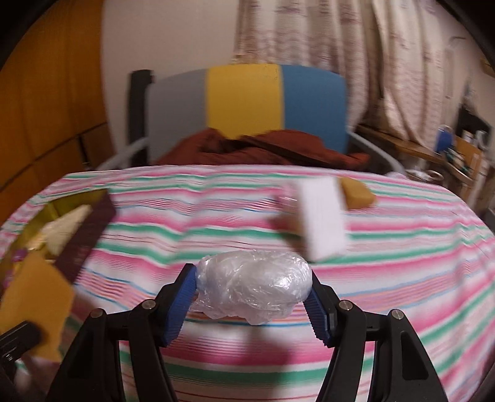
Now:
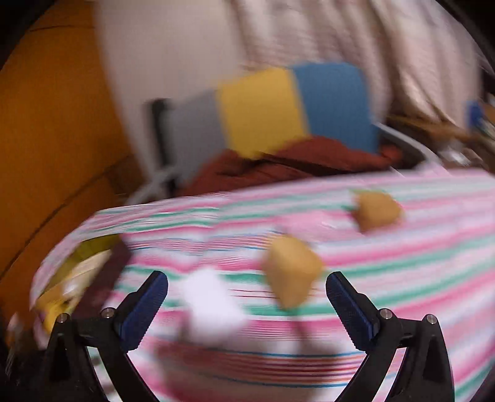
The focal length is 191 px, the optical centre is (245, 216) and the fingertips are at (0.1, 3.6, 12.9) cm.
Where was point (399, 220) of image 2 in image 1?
[372, 205]
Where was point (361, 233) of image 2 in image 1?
[341, 210]
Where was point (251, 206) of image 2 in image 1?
[239, 178]
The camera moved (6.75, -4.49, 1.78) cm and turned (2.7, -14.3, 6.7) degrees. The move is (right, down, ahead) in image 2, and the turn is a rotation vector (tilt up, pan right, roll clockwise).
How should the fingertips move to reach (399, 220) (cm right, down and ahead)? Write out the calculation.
Same point in image 1: (372, 205)
Lens distortion: too large to triangulate
Depth: about 20.4 cm
Right of the camera: about 21.7 cm
Down from the camera: about 0.5 cm
Offset = (right, down, depth) - fingertips = (21.7, 0.5, 20.4) - (0.1, 3.6, 12.9) = (21.6, -3.1, 7.5) cm
Is that point where the fingertips would close? no
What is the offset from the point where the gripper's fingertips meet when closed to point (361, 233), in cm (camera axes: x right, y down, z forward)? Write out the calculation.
Same point in image 1: (341, 210)
Lens distortion: too large to triangulate
Depth: about 23.2 cm
Right of the camera: about 16.2 cm
Down from the camera: about 2.3 cm
Offset = (right, down, depth) - fingertips = (16.2, 2.3, 23.2) - (0.1, 3.6, 12.9) = (16.1, -1.3, 10.3) cm
Is that point where the fingertips would close? no
